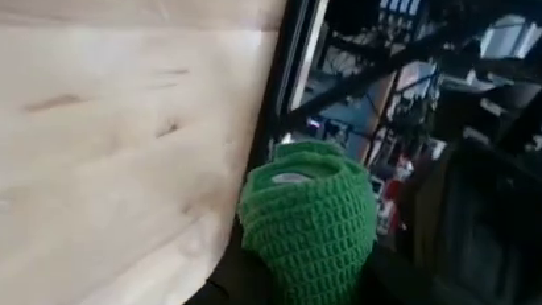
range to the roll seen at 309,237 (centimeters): 8.1
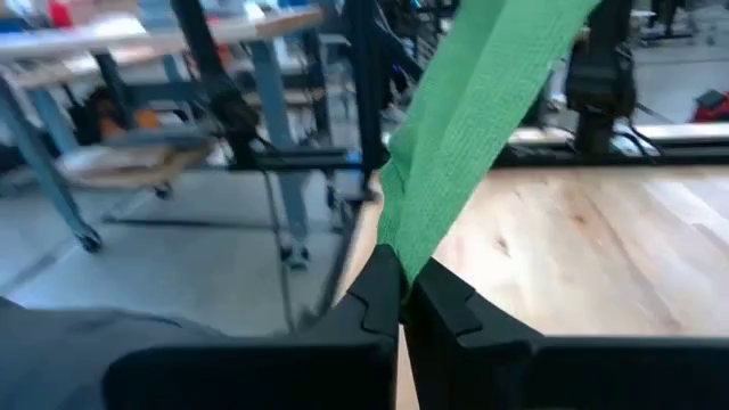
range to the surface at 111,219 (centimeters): 206.6
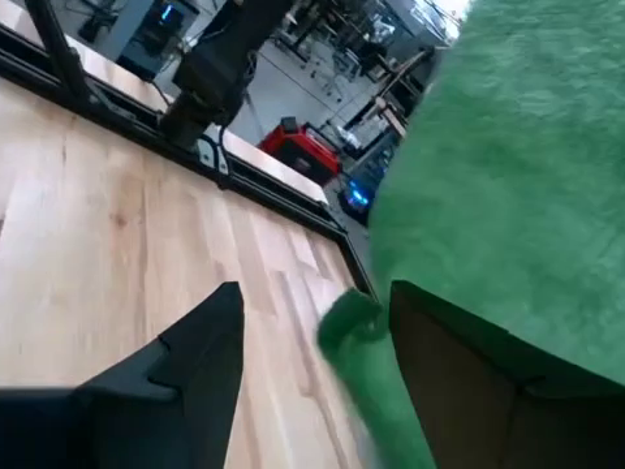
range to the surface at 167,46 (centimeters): 218.1
